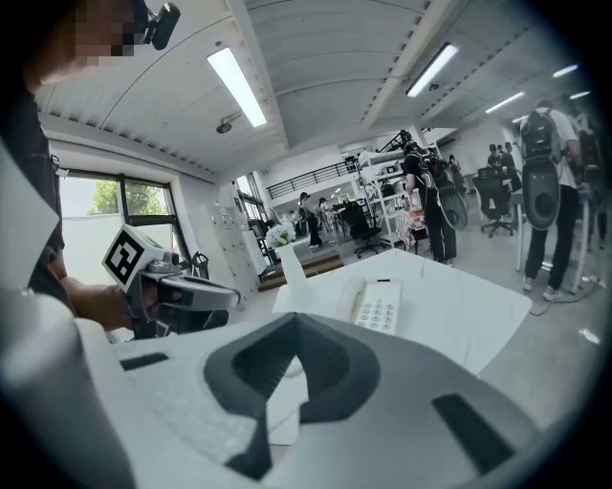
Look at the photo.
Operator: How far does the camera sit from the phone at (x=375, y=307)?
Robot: 32.7 cm.
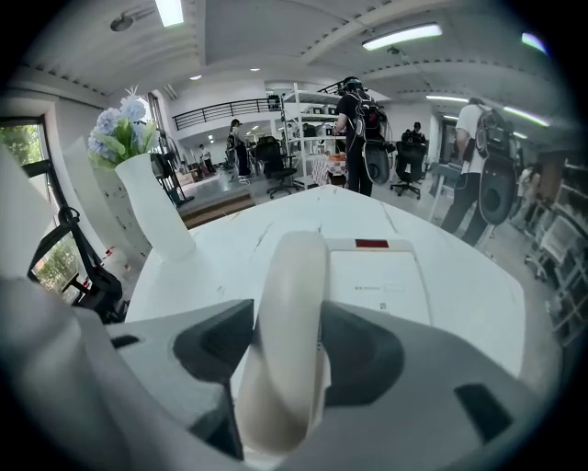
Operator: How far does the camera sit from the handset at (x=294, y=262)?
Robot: 11.8 cm.
